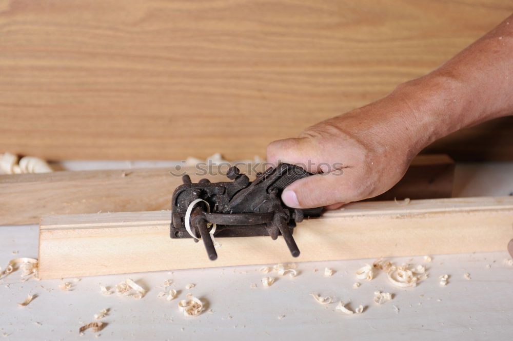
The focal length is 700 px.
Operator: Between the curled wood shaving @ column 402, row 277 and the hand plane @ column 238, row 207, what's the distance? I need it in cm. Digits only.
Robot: 16.0
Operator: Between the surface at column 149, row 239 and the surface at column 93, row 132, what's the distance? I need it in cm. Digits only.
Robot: 26.5
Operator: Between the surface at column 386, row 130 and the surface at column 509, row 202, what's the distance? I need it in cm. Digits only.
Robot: 16.7
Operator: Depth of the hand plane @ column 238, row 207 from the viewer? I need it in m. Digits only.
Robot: 0.606
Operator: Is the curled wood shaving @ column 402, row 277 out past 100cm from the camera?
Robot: no
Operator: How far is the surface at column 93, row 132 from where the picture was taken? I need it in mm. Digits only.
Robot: 844
